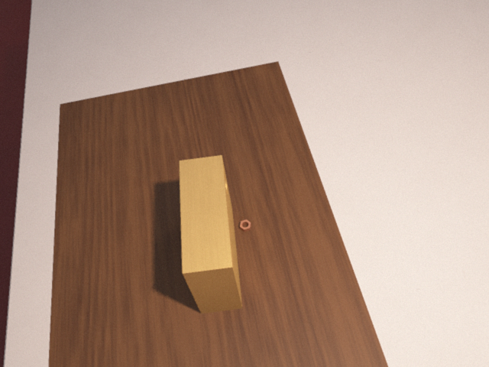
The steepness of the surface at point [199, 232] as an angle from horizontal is 0°.
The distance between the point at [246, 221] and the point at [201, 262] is 11.6cm.
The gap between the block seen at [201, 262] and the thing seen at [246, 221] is 0.6cm.
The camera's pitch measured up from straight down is 34°.
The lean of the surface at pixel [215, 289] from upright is 0°.
